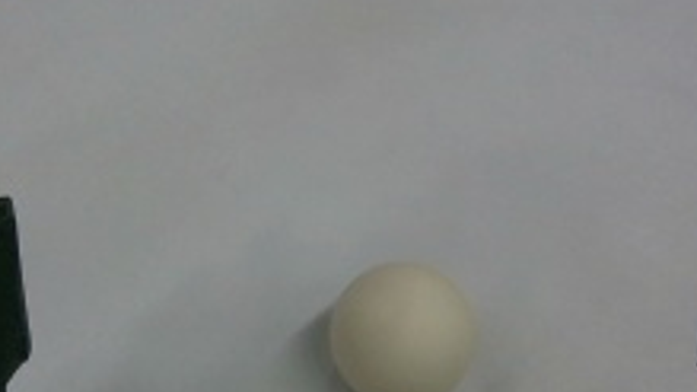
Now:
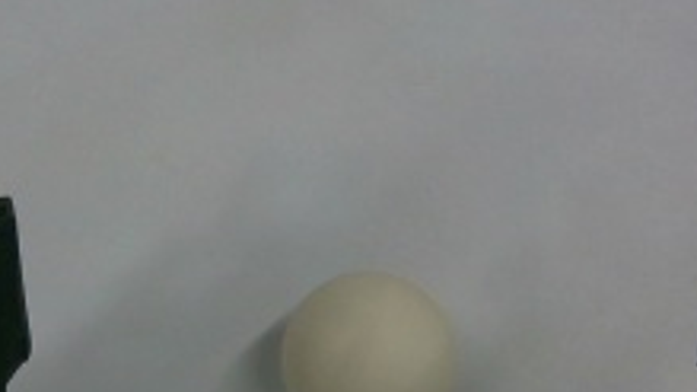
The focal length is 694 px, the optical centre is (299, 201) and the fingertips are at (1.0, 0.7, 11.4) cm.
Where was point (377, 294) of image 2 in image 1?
[409, 276]
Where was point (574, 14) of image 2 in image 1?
[584, 65]
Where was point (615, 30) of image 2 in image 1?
[621, 79]
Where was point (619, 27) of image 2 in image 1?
[624, 76]
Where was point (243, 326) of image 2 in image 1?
[293, 315]
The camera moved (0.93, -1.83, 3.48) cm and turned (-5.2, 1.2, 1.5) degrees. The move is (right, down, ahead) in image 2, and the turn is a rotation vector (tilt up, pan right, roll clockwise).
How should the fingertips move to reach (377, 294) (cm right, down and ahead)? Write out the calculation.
Match in image 1: (409, 276)
Lens distortion: small
Corrected for the turn = (409, 276) rotated by (5.2, -1.2, -1.5) degrees = (395, 210)
Shift in y = 210 - 294 = -84 px
Pixels from centre = 210 - 201 = 9 px
Depth = (focal length × move down - pixels from centre × move ahead) / shift = (694 × (-1.83) - 9 × 3.48) / (-84) = (-1270.02 - 31.32) / (-84) = -1301.34 / (-84) = 15.5 cm
Right of the camera = (x - centre x) × depth / focal length = (377 - 299) × 15.5 / 694 = 1.7 cm
Down from the camera = (y - centre y) × depth / focal length = (294 - 201) × 15.5 / 694 = 2.1 cm
From the fingertips = (right, down, depth) - fingertips = (1.7, 2.1, 15.5) - (1.0, 0.7, 11.4) = (0.7, 1.4, 4.1) cm
Between the fingers? no
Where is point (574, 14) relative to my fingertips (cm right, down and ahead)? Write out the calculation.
Match in image 1: (584, 65)
Lens distortion: small
Corrected for the turn = (584, 65) rotated by (5.2, -1.2, -1.5) degrees = (569, -8)
Shift in y = -8 - 14 = -22 px
Pixels from centre = -8 - 201 = -209 px
Depth = (focal length × move down - pixels from centre × move ahead) / shift = (694 × (-1.83) - (-209) × 3.48) / (-22) = (-1270.02 - (-727.32)) / (-22) = -542.7 / (-22) = 24.7 cm
Right of the camera = (x - centre x) × depth / focal length = (574 - 299) × 24.7 / 694 = 9.8 cm
Down from the camera = (y - centre y) × depth / focal length = (14 - 201) × 24.7 / 694 = -6.7 cm
From the fingertips = (right, down, depth) - fingertips = (9.8, -6.7, 24.7) - (1.0, 0.7, 11.4) = (8.8, -7.4, 13.3) cm
Between the fingers? no
